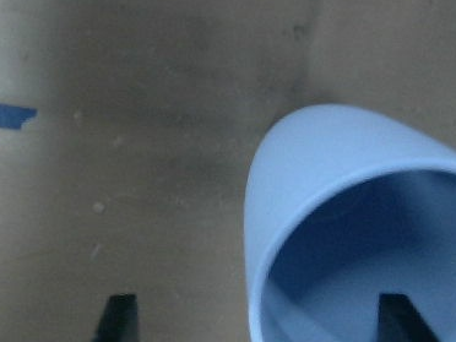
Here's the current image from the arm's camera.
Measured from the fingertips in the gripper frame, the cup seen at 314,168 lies 13 mm to the right, 43 mm up and 5 mm back.
